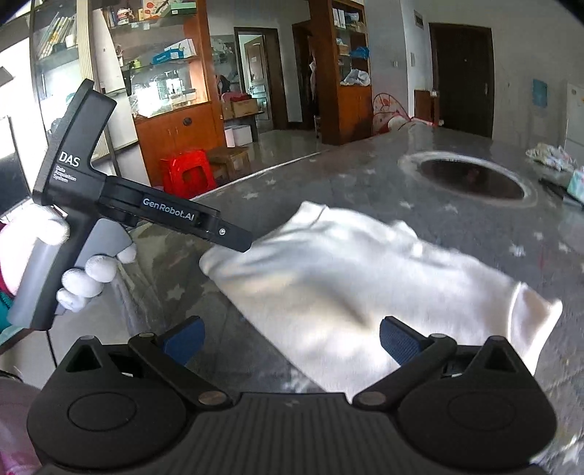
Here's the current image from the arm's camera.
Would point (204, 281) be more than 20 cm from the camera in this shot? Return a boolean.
True
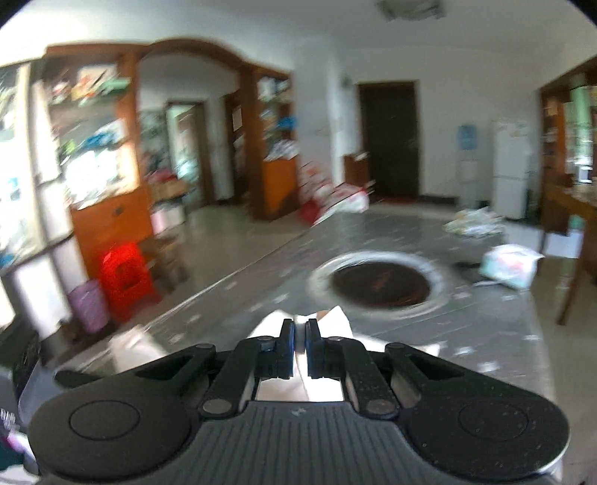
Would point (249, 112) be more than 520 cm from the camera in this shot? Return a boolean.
False
